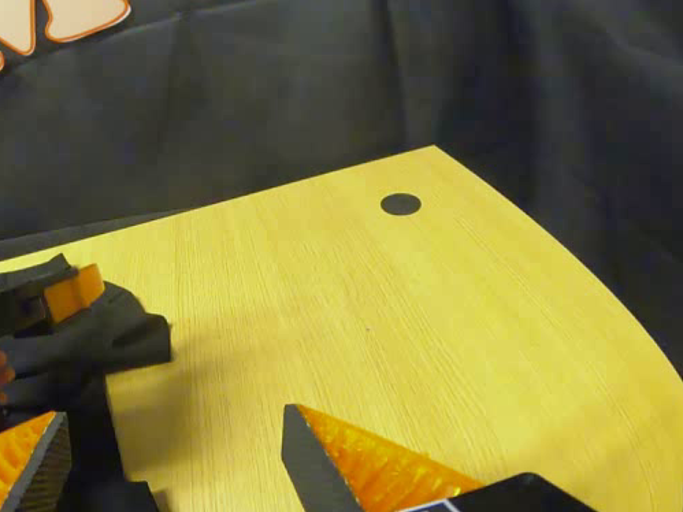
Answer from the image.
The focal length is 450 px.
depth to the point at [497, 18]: 67.7 cm
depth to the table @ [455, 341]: 42.3 cm
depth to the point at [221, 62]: 63.2 cm
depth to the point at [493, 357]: 40.4 cm
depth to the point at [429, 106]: 73.8 cm
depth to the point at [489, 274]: 49.4 cm
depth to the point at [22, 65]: 53.6 cm
